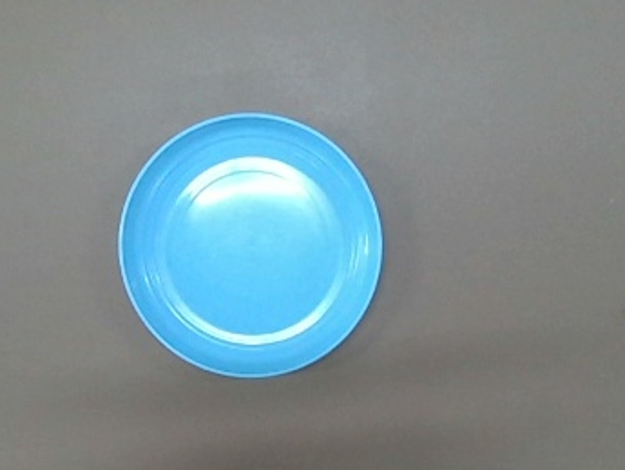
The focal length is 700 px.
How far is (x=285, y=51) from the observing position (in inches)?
21.47

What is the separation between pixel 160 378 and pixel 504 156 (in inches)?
12.53

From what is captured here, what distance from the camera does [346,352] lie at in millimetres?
551

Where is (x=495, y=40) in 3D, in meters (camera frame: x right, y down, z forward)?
(0.136, -0.143, 0.548)

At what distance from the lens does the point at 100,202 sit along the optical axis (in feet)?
1.79

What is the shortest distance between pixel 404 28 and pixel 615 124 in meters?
0.17

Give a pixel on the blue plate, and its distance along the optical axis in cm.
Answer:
[252, 244], 54.3 cm

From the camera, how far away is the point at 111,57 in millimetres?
543

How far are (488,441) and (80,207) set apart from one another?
1.221 feet

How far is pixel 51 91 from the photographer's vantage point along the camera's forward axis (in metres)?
0.54

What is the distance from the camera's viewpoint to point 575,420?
557 mm

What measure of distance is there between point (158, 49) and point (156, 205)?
0.388 feet

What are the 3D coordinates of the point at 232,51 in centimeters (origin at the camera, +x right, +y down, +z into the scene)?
(-6.1, -13.7, 54.5)

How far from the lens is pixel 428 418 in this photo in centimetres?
55.4

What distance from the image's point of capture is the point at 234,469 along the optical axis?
551 mm
